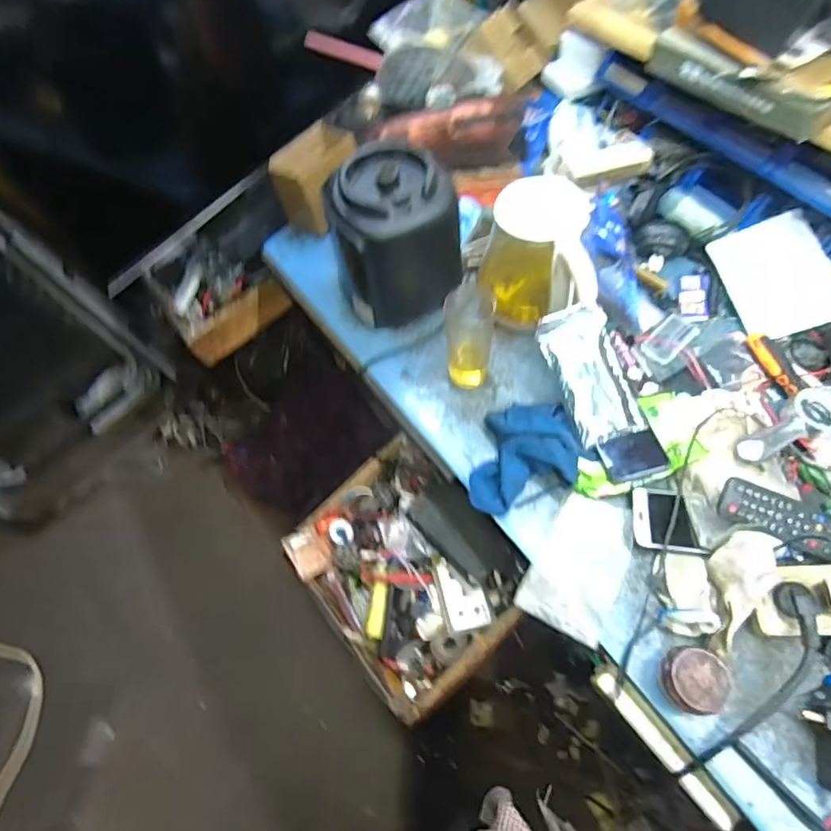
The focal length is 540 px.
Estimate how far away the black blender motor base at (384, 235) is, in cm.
81.6
